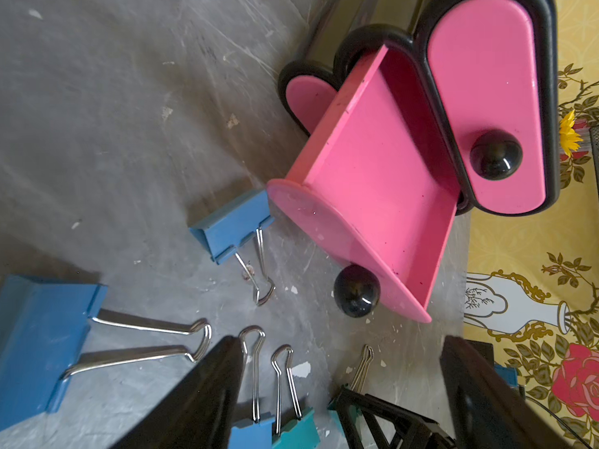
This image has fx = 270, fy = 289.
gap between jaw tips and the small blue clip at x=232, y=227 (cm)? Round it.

11 centimetres.

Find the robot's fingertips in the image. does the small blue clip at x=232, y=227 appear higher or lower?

Higher.

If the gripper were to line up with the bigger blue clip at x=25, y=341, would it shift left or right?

Left.

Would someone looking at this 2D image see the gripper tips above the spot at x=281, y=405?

Yes.

